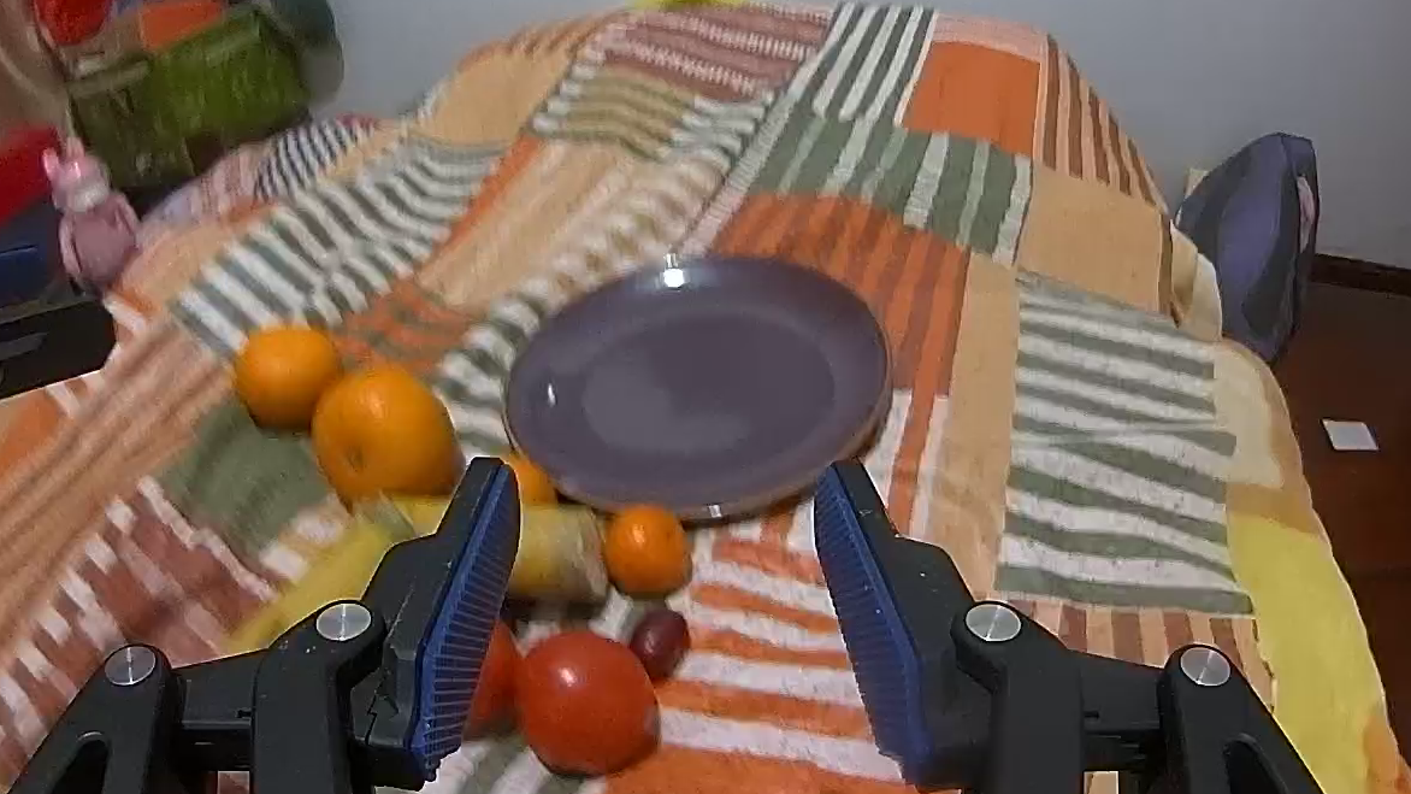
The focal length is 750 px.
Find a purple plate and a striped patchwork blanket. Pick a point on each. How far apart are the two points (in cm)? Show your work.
Purple plate: at (698, 388), depth ≈ 36.7 cm
Striped patchwork blanket: at (1105, 394), depth ≈ 34.0 cm
Gap across the image ≈ 21.5 cm
Depth gap = 36.7 - 34.0 = 2.7 cm
Total distance = √(gap across the image² + depth gap²) = √(21.5² + 2.7²) = 21.7 cm
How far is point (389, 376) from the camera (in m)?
0.321
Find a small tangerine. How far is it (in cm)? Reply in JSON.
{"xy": [648, 547], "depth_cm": 26.4}
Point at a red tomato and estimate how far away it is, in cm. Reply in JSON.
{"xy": [588, 701], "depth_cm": 20.1}
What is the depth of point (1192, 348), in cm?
34.8
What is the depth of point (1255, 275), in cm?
105.6
